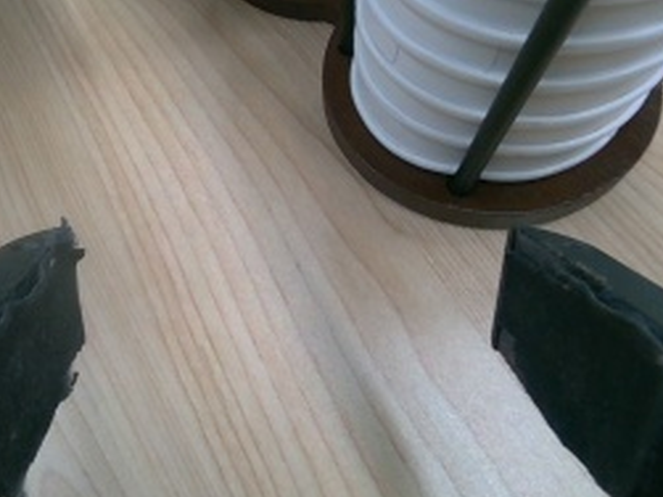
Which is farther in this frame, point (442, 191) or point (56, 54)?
point (56, 54)

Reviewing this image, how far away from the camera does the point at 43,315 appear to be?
0.250ft

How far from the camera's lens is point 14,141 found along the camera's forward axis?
20.2 centimetres

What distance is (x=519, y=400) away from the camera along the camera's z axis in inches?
6.74

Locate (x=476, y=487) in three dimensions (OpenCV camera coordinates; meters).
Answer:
(0.038, 0.063, 0.162)

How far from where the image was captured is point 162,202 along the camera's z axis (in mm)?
193

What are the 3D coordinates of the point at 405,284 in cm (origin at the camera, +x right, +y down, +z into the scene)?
(2.2, 1.1, 18.4)

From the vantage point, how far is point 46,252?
0.08m

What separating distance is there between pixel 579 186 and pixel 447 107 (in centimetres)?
5.6

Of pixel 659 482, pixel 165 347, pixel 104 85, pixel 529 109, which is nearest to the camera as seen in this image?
pixel 659 482

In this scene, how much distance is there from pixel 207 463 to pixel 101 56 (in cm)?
16.0

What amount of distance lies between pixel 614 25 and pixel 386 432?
0.372ft

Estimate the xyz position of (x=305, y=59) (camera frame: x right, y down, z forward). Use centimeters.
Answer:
(-1.1, -7.2, 21.8)

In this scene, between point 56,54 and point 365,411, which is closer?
point 365,411

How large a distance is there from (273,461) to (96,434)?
5.3 centimetres

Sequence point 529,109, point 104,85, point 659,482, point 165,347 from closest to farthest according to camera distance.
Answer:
point 659,482
point 529,109
point 165,347
point 104,85

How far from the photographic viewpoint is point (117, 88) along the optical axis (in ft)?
0.69

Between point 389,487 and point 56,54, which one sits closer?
point 389,487

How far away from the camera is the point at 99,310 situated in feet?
0.58

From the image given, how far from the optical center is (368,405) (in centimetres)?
16.9

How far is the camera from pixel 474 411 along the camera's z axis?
0.17 m

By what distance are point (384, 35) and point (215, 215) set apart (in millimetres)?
79

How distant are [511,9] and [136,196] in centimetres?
13.1
